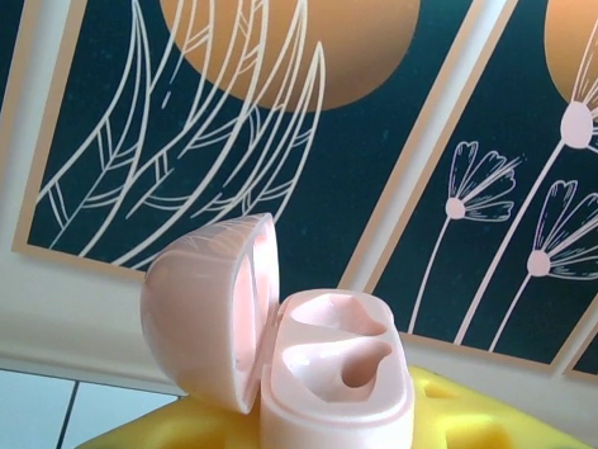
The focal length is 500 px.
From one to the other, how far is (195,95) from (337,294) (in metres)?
0.386

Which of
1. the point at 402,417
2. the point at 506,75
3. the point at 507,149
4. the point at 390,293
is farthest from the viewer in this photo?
the point at 390,293

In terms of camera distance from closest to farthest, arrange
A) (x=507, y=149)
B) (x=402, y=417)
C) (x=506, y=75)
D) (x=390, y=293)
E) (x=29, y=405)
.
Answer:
(x=402, y=417), (x=29, y=405), (x=506, y=75), (x=507, y=149), (x=390, y=293)

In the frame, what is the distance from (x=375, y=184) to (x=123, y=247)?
10.11 inches

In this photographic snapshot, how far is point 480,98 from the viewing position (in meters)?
0.493

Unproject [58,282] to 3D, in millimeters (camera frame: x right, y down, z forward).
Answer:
(-231, 56, 496)

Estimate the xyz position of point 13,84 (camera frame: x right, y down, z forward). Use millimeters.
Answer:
(-232, -114, 416)

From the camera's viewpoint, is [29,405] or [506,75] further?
[506,75]

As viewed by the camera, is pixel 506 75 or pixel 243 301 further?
pixel 506 75

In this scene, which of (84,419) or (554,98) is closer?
(84,419)

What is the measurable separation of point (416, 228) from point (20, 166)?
15.24 inches

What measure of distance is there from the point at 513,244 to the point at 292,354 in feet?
1.856

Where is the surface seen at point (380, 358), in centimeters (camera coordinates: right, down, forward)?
(1.3, 2.0, 7.6)

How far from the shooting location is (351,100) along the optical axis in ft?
1.545

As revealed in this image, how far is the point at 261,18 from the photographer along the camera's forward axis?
427mm

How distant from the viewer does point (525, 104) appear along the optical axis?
50.5 cm

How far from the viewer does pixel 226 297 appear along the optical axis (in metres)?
0.061

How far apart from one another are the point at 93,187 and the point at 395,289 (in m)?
0.336

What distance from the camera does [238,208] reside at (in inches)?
19.57

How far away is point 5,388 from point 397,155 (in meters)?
0.424

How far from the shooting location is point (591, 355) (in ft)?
2.259

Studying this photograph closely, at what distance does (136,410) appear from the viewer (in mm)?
494

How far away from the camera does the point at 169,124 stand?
1.480ft
